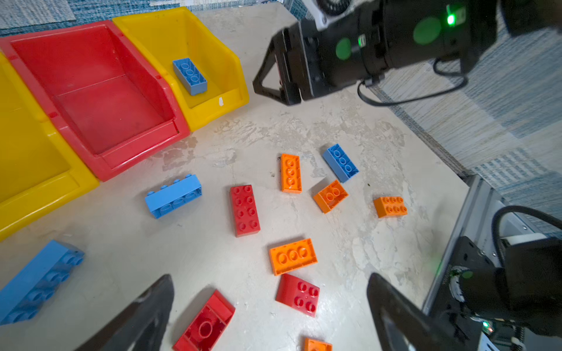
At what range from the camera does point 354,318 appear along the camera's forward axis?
0.265 meters

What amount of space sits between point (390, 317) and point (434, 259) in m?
0.363

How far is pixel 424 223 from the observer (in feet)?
1.220

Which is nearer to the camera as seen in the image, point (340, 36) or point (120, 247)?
point (340, 36)

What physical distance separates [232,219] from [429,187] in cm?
41.9

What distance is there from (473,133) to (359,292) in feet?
1.483

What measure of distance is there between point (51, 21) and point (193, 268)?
481 millimetres

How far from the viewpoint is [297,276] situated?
0.269 metres

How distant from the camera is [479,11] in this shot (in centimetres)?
12.3

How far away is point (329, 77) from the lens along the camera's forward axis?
0.206m

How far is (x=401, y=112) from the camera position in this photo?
532mm

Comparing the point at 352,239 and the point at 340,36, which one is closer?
the point at 340,36

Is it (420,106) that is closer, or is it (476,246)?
(476,246)

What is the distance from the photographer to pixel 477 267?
34.7 centimetres

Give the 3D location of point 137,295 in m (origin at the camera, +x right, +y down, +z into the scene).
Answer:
(-0.147, 0.129, 0.215)

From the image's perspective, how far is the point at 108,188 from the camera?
9.92 inches

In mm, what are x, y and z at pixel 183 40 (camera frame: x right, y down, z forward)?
(-160, -221, 357)

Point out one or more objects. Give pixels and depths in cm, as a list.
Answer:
- long red brick (245, 210): 27.1 cm
- containers (100, 91): 30.0 cm
- red sloped brick (297, 294): 24.3 cm
- upturned red brick (204, 321): 20.4 cm
- counter (121, 243): 23.2 cm
- flat orange brick (293, 255): 27.2 cm
